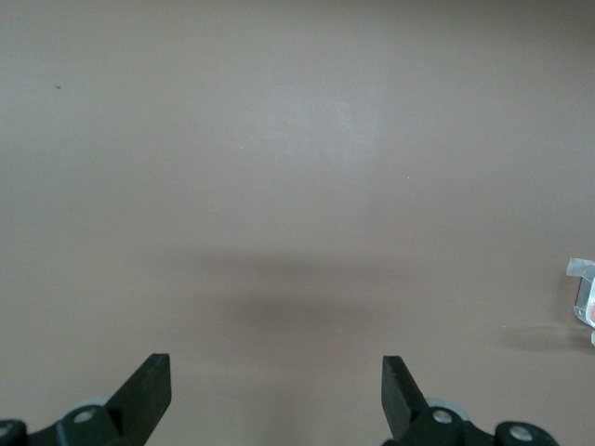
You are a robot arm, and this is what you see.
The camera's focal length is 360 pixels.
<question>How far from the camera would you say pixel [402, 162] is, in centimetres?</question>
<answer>I'd say 58.1 cm.</answer>
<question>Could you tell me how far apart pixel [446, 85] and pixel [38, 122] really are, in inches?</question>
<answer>It's about 26.0 in.</answer>
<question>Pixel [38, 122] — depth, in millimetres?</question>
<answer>Looks like 585 mm.</answer>
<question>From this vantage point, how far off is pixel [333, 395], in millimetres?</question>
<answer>Around 634 mm.</answer>
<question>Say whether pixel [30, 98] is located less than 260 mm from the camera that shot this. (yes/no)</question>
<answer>No.</answer>
